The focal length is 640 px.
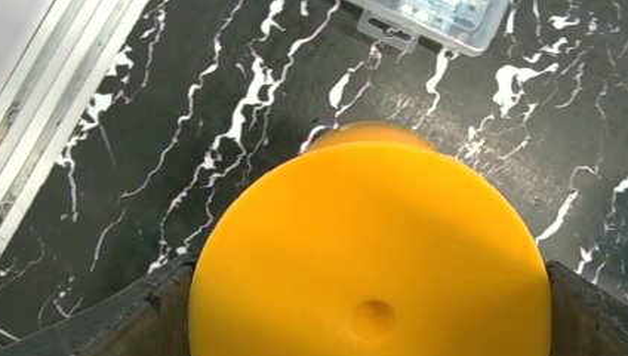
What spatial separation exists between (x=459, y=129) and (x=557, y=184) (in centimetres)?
9.0

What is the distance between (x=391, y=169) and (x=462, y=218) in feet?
0.06

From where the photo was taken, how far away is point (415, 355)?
0.13m

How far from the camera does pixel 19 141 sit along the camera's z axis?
499 millimetres

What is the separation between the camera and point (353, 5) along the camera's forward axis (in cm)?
47.2

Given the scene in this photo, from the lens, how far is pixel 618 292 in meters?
0.49

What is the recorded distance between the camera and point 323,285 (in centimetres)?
12.7

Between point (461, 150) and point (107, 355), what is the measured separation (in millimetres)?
414

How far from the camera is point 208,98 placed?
47.8 cm

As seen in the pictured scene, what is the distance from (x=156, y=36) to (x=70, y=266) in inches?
7.06

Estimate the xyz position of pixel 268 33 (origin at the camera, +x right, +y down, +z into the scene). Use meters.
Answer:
(-0.031, -0.105, 0.474)

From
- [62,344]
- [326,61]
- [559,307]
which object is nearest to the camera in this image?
[62,344]

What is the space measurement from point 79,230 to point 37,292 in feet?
0.18

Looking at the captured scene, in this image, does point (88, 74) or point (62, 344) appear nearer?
point (62, 344)

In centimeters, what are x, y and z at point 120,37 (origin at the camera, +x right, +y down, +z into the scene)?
(-13.6, -10.0, 47.6)

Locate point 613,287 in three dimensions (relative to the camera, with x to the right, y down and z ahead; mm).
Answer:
(243, 88, 492)

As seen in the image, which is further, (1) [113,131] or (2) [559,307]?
(1) [113,131]

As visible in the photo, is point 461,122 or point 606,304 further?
point 461,122

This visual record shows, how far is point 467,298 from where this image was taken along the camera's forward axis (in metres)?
0.13

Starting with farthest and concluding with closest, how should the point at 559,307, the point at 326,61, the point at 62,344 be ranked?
the point at 326,61 → the point at 559,307 → the point at 62,344

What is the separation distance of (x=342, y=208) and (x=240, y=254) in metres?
0.02

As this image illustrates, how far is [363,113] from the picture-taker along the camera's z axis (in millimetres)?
480

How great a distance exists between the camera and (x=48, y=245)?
488 millimetres
